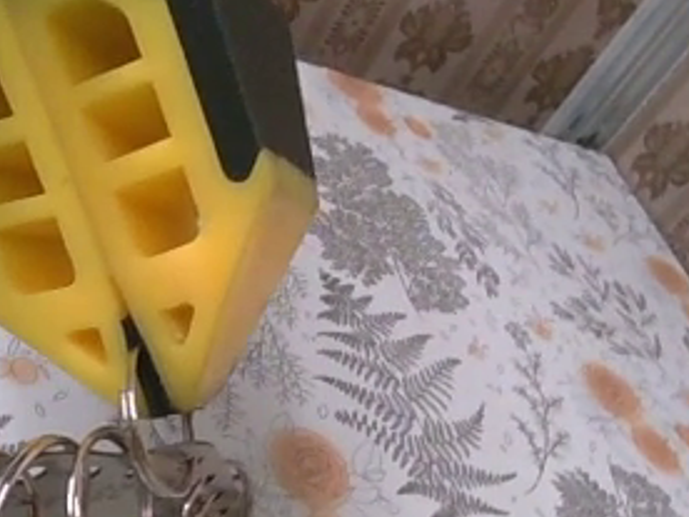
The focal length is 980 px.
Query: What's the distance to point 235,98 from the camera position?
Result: 4.7 in.
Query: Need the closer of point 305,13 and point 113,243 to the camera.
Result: Point 113,243.
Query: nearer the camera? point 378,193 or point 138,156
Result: Point 138,156.
